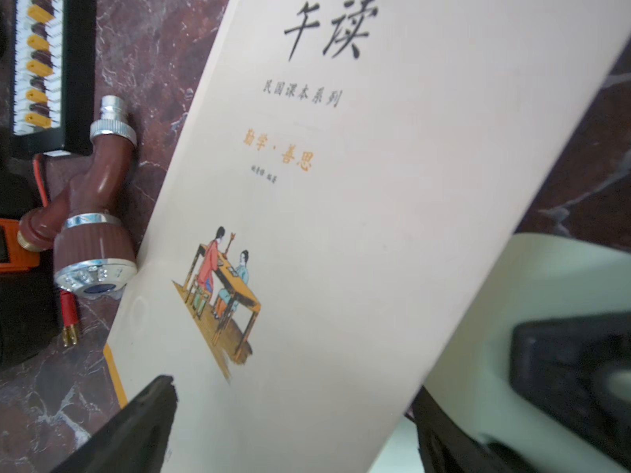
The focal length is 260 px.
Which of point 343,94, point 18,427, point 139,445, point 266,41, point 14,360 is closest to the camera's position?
point 139,445

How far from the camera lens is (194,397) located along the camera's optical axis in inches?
5.29

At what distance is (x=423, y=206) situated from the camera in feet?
0.270

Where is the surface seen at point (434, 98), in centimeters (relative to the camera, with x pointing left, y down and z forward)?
(-3.6, -3.9, 8.4)

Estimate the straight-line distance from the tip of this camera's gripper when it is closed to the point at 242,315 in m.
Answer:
0.039

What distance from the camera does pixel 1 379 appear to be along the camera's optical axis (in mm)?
211

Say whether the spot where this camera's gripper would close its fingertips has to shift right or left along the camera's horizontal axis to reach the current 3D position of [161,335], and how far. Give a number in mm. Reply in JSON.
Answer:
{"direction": "left", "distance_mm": 83}

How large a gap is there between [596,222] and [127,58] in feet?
0.843

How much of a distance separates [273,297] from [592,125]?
0.129 meters

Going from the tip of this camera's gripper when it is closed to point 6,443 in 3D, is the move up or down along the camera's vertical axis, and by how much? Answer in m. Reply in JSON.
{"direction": "down", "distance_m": 0.119}

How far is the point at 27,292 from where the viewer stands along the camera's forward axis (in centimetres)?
16.3

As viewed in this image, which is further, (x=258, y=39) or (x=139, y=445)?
(x=258, y=39)

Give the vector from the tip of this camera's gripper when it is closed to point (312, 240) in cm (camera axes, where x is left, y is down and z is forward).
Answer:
(-0.7, -4.9, 1.0)

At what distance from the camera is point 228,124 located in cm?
14.0

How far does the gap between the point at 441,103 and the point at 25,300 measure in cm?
25.6

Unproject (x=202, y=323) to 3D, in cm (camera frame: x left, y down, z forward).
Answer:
(6.0, 4.3, 13.5)

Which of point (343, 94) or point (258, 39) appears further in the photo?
point (258, 39)

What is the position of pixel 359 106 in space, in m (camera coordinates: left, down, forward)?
(-0.016, -0.045, 0.100)

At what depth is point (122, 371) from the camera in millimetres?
165

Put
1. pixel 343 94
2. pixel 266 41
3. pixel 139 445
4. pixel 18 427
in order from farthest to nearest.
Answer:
pixel 18 427 > pixel 266 41 > pixel 343 94 > pixel 139 445

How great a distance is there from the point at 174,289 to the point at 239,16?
14.8 cm

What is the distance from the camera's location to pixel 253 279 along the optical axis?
0.120 m

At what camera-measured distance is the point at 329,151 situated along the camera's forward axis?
10.6cm

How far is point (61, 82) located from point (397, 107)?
0.215m

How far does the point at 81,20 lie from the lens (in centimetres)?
16.8

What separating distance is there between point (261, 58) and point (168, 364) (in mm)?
165

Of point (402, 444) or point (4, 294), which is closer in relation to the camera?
point (402, 444)
